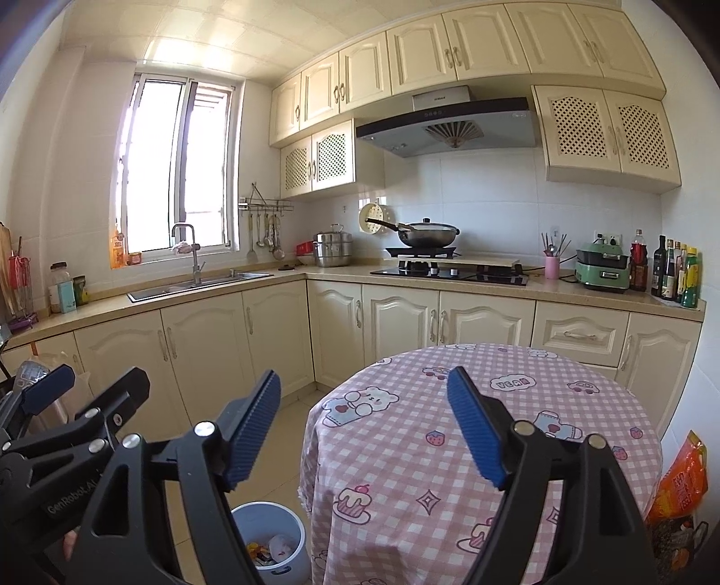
How far would I have to move to get from the point at column 357, row 214 to the point at column 513, row 461 in a straight line (mm)? No need to be exact.
2007 millimeters
The point at column 537, row 397 or the point at column 174, row 291: which one is nearer the camera?
the point at column 537, row 397
Distance of the point at column 513, row 461 from camera < 34 millimeters?
nope
How much more remote from the camera is the point at column 412, row 343 than the point at column 505, row 335 (mm)? No need to be exact.
266 millimeters
What's the distance from my viewpoint to the point at column 357, row 214 (mm)? No need to be exact.
1953 millimeters
Estimate the camera's range to the point at column 495, row 121. Use mm. No need to be exact.
951 millimeters
What is the distance between the point at column 537, row 397 and the point at column 174, row 291, measured point to point (mm)? No need to be exact.
1391 millimeters
